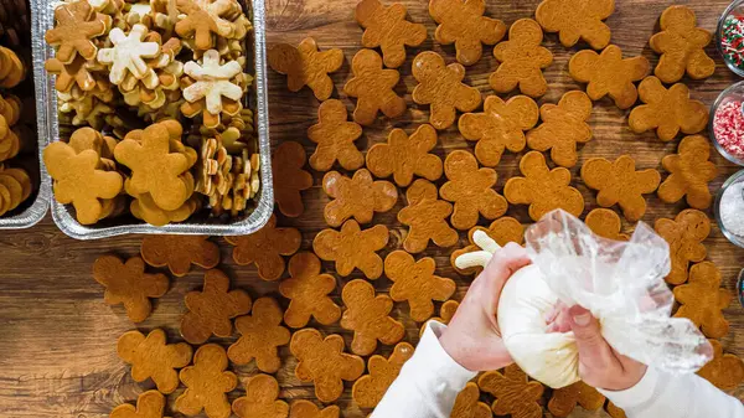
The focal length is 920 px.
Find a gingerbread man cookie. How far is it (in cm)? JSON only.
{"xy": [620, 184], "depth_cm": 103.1}
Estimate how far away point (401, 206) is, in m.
1.045
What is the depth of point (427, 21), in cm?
103.8
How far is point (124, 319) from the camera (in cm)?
105.1
